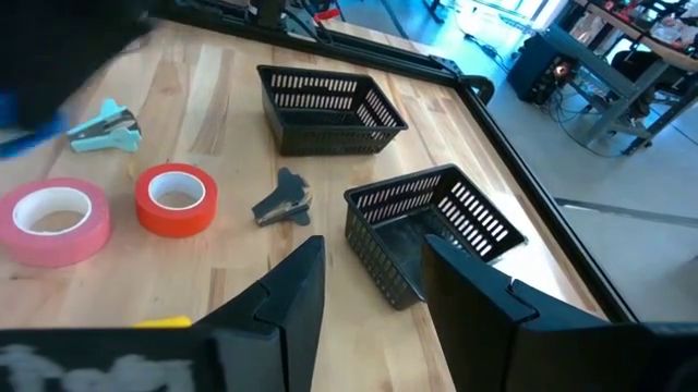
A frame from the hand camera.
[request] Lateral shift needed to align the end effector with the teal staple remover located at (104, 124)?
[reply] 22.7 cm to the left
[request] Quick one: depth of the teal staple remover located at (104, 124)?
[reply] 31.4 cm
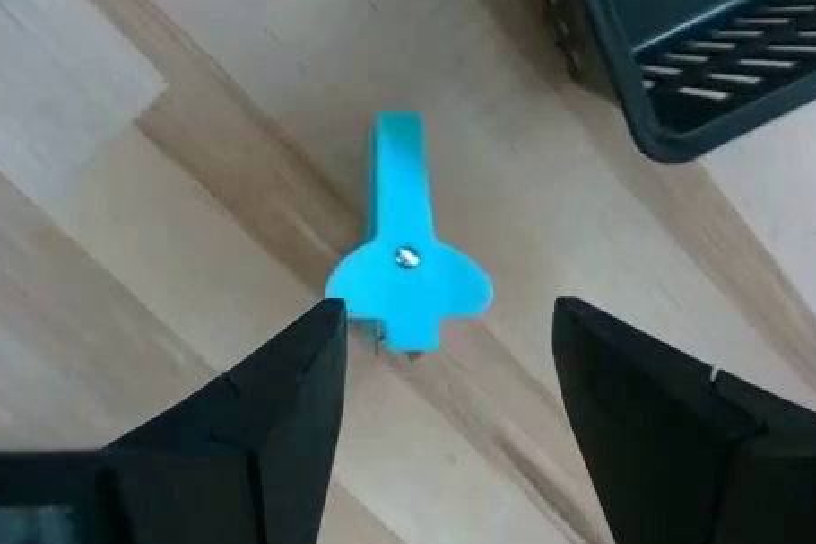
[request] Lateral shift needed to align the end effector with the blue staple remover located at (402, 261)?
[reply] 1.1 cm to the left
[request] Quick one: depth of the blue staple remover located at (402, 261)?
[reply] 12.5 cm
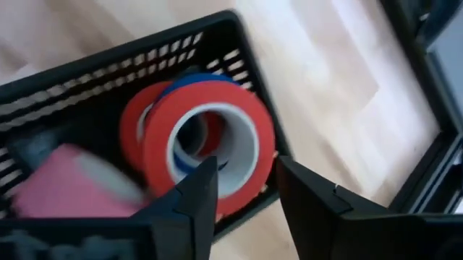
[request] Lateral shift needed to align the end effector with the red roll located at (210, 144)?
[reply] 2.3 cm to the left
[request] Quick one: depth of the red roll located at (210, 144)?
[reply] 14.7 cm
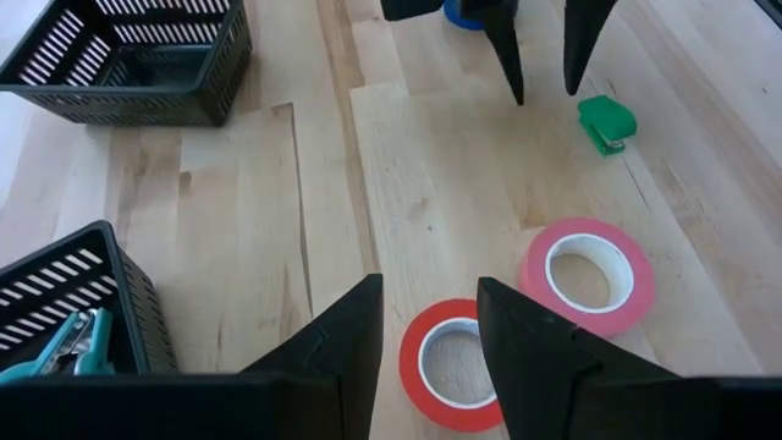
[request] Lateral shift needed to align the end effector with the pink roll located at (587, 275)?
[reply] 9.8 cm to the right
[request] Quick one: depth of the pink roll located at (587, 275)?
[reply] 22.2 cm
